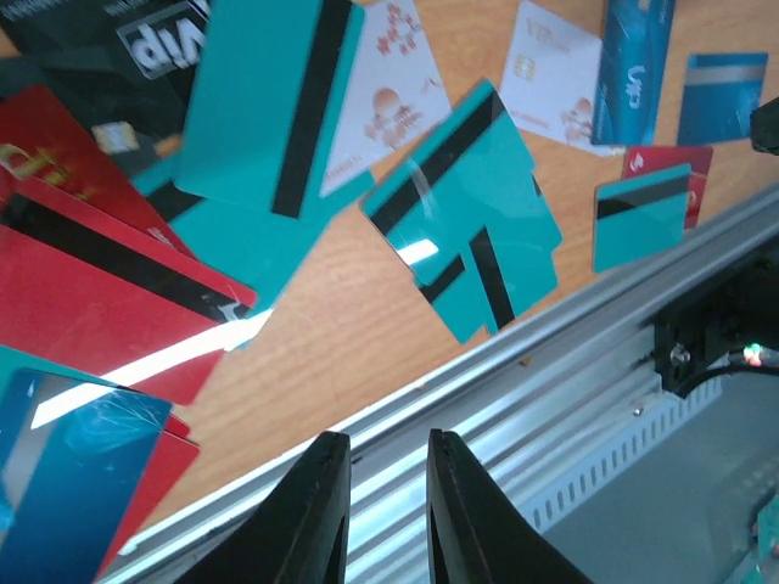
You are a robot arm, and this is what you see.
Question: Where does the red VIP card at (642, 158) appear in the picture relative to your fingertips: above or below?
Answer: above

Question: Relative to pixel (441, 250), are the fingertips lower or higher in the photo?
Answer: lower

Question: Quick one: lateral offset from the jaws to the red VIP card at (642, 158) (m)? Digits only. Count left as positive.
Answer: -0.15

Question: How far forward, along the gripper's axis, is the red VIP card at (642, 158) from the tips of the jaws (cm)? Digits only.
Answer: 22

